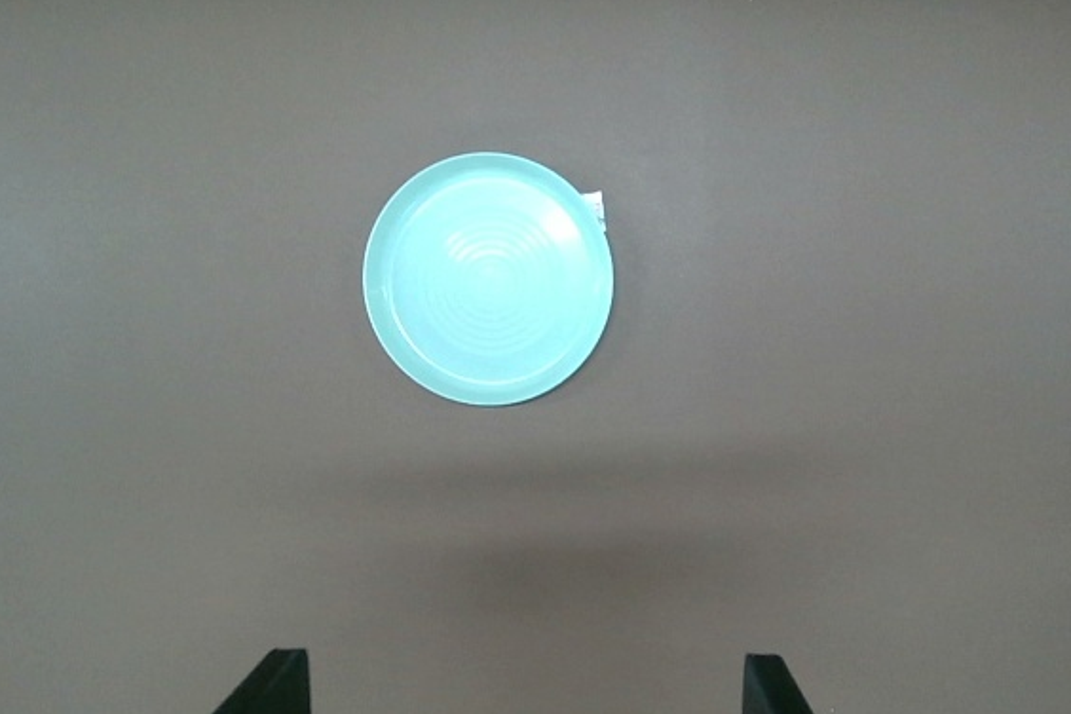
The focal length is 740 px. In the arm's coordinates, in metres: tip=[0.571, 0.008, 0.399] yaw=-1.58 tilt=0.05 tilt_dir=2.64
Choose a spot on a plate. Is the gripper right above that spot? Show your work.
Plate: pixel (487, 261)
Going straight down, the gripper lands at: (575, 402)
Gap right in the image ≈ -0.065 m
Gap up in the image ≈ 0.108 m
Image right, in the arm's axes = (cos(yaw), sin(yaw)) = (cos(-1.58), sin(-1.58)) = (-0.009, -1.000)
Image up, in the arm's axes = (-sin(yaw), cos(yaw)) = (1.000, -0.009)
Move = gap right × image right + gap up × image up = -0.065 × (-0.009, -1.000) + 0.108 × (1.000, -0.009) = (0.109, 0.064) m
Target = tip + move = (0.571, 0.008) + (0.109, 0.064) = (0.680, 0.072) m
Length of the move = √(0.109² + 0.064²) = 0.126 m
Lined up (within 0.02 m)? 0.126 ≥ 0.02, so no
